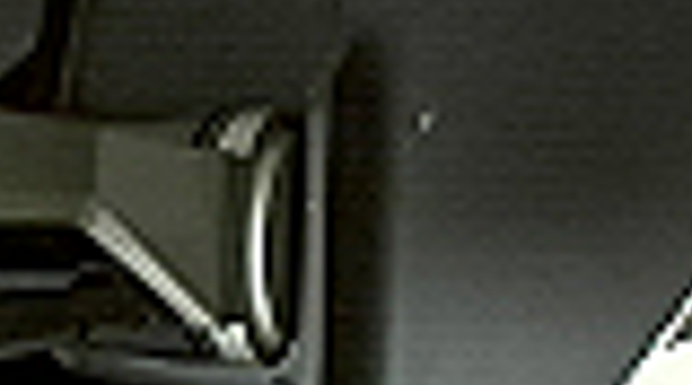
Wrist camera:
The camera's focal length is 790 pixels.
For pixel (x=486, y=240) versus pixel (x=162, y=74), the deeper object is pixel (x=162, y=74).
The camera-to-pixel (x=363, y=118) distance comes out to 403 mm.
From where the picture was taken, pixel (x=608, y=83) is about 388 mm away.
